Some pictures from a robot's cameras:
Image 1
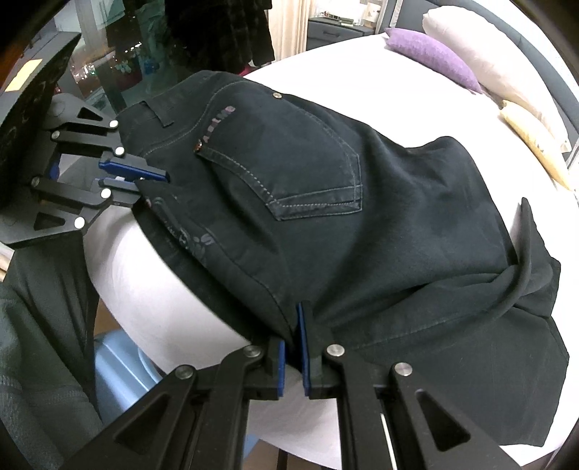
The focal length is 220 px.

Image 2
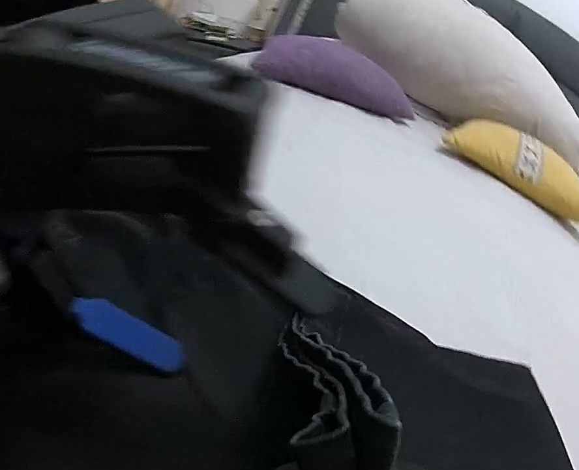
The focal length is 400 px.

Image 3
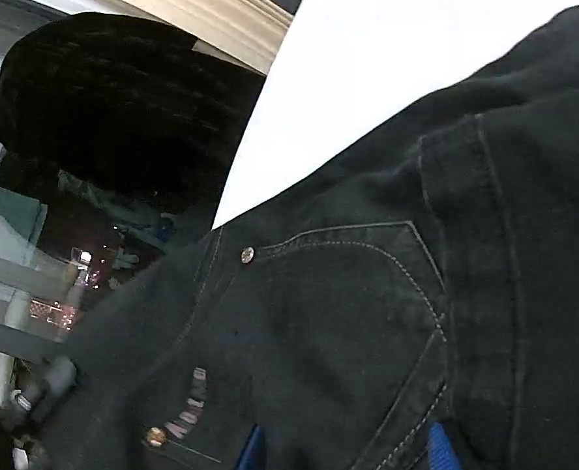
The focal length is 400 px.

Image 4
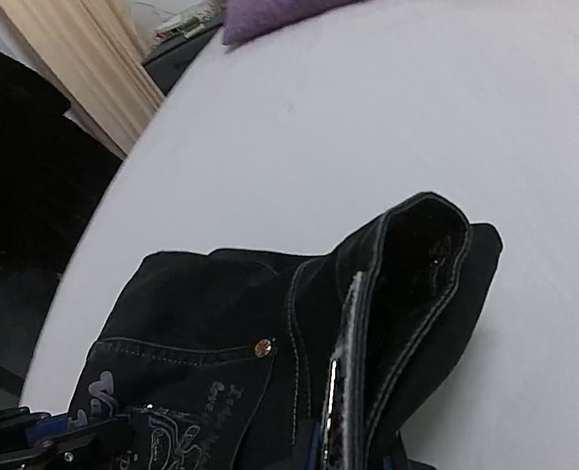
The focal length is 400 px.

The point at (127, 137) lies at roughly 172 centimetres from the camera.
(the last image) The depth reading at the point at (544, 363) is 18 centimetres.
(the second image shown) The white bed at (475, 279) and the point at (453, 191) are 28 centimetres apart.
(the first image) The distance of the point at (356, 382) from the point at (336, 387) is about 1 centimetre.
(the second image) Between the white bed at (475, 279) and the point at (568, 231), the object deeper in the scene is the point at (568, 231).
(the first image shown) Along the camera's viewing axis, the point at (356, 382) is 7 centimetres out.
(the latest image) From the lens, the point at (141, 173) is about 59 centimetres away.
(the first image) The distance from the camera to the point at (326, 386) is 7 centimetres.
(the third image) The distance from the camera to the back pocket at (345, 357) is 16 centimetres.
